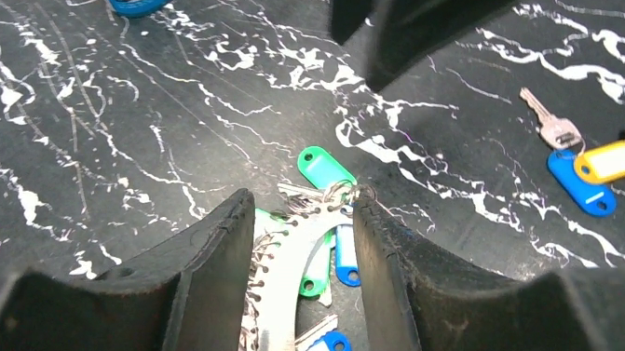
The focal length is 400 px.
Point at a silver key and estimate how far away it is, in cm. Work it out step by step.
Position in the image: (558, 131)
Edge pixels: (520, 93), (573, 145)
Size in pixels = sqrt((573 - 520)^2 + (145 - 93)^2) = 74 px
Actual size: about 5.1 cm
Depth = focal length * actual size / size in pixels = 400 * 5.1 / 74 = 27.6 cm
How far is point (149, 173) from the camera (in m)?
0.287
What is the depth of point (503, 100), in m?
0.294
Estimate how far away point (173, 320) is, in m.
0.061
